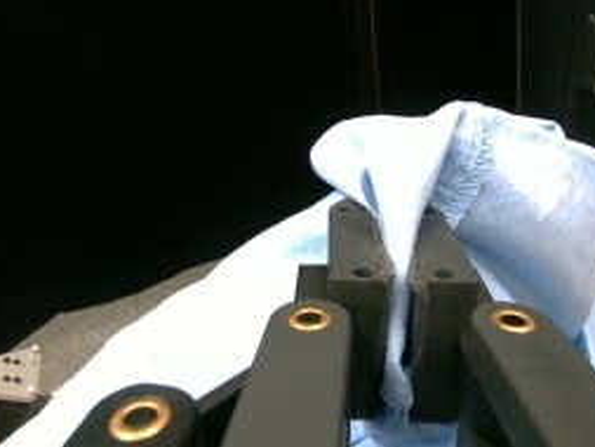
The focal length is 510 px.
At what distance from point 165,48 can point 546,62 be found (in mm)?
923

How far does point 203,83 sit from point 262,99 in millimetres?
168

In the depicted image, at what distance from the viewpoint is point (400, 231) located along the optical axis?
0.10 m

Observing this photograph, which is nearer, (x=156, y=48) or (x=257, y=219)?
(x=156, y=48)

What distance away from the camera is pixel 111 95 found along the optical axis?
1178 millimetres

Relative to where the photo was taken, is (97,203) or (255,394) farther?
(97,203)

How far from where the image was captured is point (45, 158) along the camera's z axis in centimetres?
117.7

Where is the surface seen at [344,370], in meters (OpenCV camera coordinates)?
(0.006, 0.018, 0.065)

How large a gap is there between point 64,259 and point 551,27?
51.75 inches

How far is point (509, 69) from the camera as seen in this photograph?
1233 millimetres

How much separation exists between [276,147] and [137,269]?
1.637ft

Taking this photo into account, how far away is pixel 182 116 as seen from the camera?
127.3 centimetres

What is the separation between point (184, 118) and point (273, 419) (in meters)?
1.28

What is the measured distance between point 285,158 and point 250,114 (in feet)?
0.58

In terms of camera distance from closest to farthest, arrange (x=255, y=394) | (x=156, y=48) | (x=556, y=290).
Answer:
(x=255, y=394) < (x=556, y=290) < (x=156, y=48)

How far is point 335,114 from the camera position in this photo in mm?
1485

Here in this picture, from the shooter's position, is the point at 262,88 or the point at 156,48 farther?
the point at 262,88

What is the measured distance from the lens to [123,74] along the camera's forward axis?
116.9 cm

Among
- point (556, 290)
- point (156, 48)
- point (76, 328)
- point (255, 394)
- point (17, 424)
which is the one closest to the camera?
point (255, 394)

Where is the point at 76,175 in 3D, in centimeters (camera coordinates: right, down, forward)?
(-51.1, -11.4, 122.3)

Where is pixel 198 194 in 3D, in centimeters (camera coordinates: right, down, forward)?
(-26.1, -8.0, 138.7)

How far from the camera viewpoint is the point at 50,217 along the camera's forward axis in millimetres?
1240

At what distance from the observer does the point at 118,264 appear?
137.6 cm
